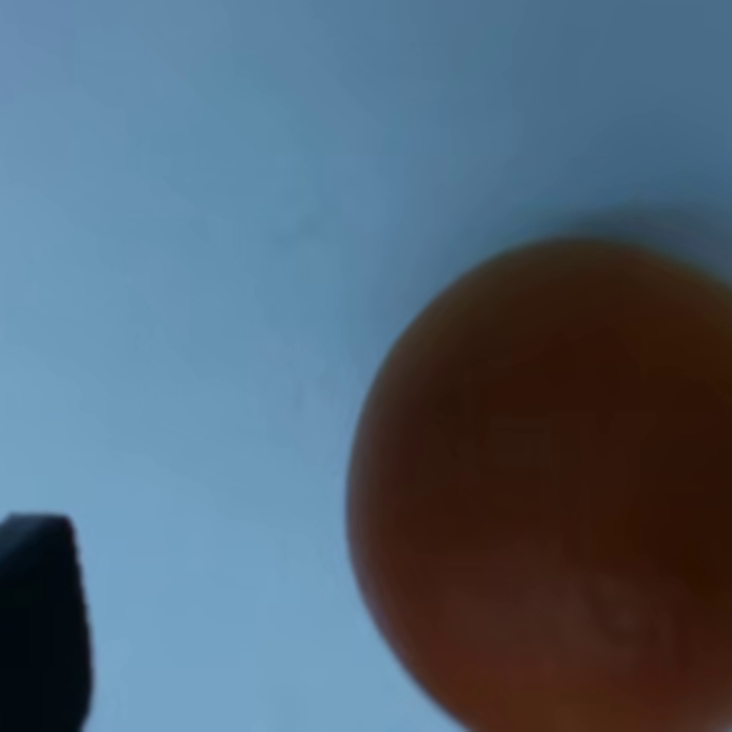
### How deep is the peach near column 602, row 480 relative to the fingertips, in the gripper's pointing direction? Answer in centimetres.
about 1.9 centimetres

